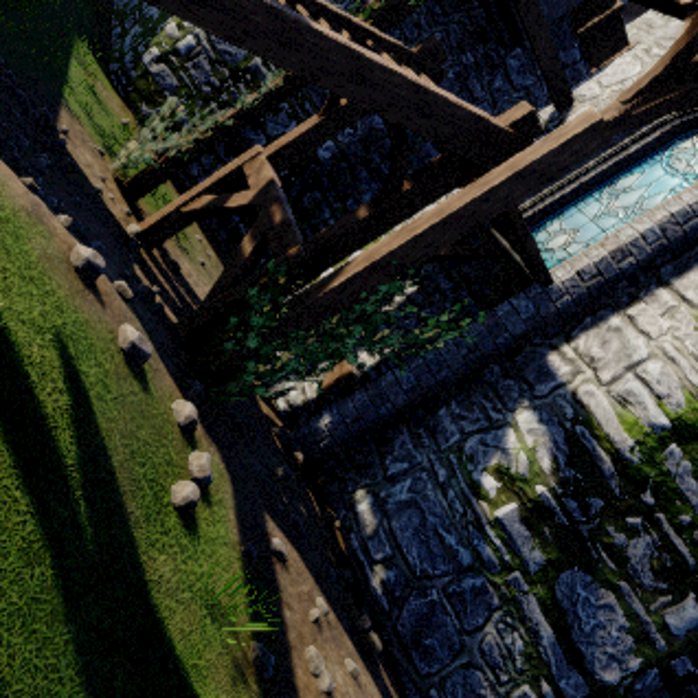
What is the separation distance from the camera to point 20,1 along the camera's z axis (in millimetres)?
12658

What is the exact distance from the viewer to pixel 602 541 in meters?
9.06

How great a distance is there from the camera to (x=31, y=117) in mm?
9866

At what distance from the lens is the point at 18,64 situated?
10.8m

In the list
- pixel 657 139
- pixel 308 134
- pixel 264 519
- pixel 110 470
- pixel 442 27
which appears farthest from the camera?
pixel 442 27

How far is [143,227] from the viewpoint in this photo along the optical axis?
11.1m

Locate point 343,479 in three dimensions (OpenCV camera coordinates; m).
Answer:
(-0.11, 1.84, 10.50)

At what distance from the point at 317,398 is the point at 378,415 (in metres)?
1.47

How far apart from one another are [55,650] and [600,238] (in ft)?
32.0

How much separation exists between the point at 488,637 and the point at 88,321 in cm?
666

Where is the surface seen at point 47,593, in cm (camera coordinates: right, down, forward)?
(-160, 127, 378)

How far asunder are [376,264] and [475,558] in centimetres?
424

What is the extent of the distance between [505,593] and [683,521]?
2298mm

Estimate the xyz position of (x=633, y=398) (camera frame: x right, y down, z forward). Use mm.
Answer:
(3524, 560, 9120)

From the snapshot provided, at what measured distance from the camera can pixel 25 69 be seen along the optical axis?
10.9 metres

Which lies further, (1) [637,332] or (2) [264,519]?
(1) [637,332]

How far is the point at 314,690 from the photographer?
6.38m

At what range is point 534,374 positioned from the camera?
32.8 feet

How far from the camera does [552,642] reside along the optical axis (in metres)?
9.19

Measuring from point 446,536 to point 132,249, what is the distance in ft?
19.9

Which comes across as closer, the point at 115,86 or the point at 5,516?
the point at 5,516

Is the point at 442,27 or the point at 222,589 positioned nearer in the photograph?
the point at 222,589

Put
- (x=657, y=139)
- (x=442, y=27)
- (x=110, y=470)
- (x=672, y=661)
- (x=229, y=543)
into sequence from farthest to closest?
(x=442, y=27)
(x=657, y=139)
(x=672, y=661)
(x=229, y=543)
(x=110, y=470)
